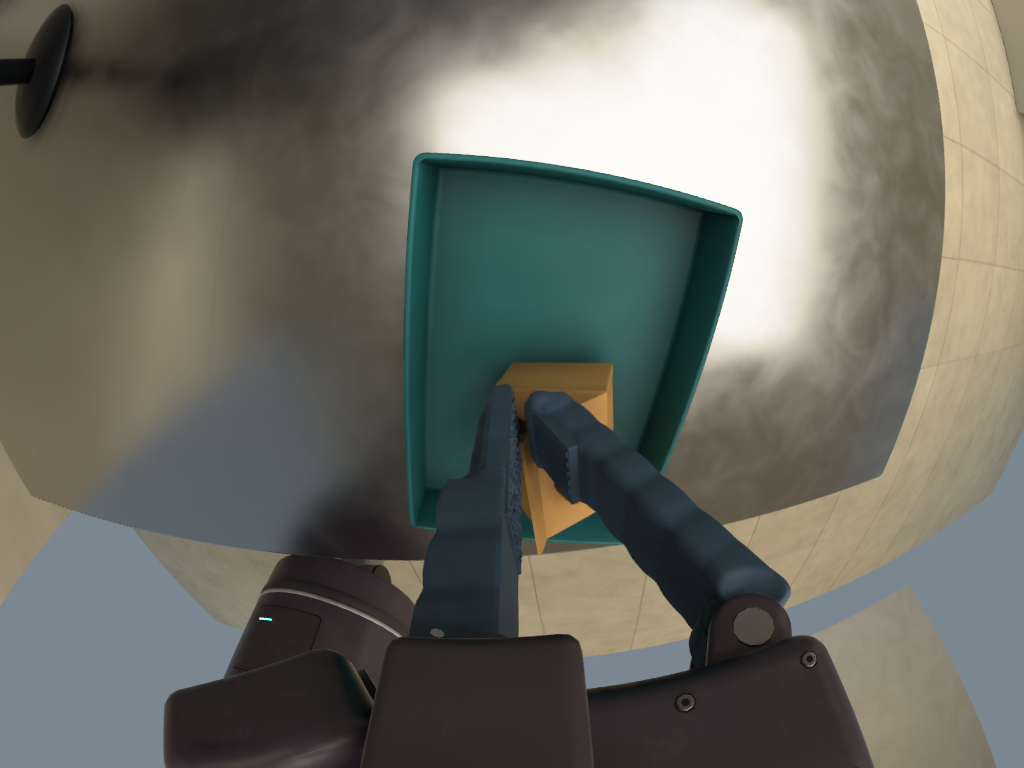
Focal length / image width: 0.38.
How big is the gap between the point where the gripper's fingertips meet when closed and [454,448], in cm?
11.7

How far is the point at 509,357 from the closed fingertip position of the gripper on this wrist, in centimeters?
7.2

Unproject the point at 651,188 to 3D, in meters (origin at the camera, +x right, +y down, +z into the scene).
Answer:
(0.071, -0.100, 0.172)

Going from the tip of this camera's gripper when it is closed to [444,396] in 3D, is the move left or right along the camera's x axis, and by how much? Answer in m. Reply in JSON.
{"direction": "left", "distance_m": 0.052}

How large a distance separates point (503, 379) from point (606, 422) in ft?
0.23

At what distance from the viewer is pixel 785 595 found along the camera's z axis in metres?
0.07

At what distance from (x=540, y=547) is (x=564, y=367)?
0.11m

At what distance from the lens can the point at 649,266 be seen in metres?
0.23

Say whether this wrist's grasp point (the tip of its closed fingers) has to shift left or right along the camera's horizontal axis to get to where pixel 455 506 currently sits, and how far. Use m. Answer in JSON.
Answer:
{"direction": "left", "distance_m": 0.021}

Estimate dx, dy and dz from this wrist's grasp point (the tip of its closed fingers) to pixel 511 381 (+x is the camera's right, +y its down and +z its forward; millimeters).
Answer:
(-3, -17, 36)

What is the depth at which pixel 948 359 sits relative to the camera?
46.44 inches

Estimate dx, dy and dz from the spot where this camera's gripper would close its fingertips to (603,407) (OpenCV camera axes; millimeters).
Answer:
(49, -2, 10)

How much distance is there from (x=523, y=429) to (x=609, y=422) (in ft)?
0.20

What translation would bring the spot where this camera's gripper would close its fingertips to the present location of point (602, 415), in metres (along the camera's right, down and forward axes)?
(0.048, 0.003, 0.012)

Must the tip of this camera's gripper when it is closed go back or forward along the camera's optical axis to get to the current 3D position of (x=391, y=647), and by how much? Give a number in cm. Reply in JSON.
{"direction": "back", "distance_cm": 15.3}

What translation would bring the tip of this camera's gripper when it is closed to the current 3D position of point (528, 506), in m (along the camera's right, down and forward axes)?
(0.008, 0.064, 0.039)

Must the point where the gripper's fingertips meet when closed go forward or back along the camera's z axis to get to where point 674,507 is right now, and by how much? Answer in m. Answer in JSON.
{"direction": "back", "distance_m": 0.097}

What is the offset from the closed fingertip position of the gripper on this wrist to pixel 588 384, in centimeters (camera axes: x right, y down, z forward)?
(4.1, -1.5, 1.8)

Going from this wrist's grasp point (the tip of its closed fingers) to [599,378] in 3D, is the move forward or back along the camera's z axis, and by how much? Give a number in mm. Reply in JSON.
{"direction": "forward", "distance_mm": 23}

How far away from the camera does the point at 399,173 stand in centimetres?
21.3
